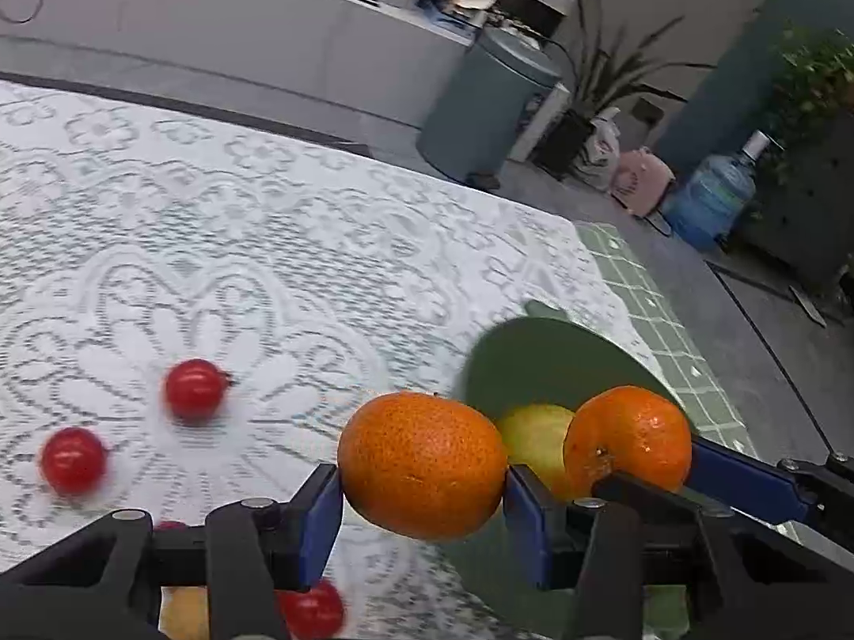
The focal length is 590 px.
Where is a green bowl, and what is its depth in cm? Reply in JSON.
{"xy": [542, 357], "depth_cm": 35.7}
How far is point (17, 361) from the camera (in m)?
0.245
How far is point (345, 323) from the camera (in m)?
0.384
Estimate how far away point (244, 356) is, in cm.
32.5
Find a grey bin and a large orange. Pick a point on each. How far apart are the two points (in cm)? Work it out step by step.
Grey bin: at (467, 137), depth: about 151.6 cm
Large orange: at (419, 461), depth: about 13.5 cm
Gap in the image plane: about 57.7 cm
Depth gap = 151.6 - 13.5 = 138.1 cm
Total distance = sqrt(gap in the image plane^2 + depth gap^2) = sqrt(57.7^2 + 138.1^2) = 149.7 cm
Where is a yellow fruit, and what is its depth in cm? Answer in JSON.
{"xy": [533, 433], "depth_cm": 31.9}
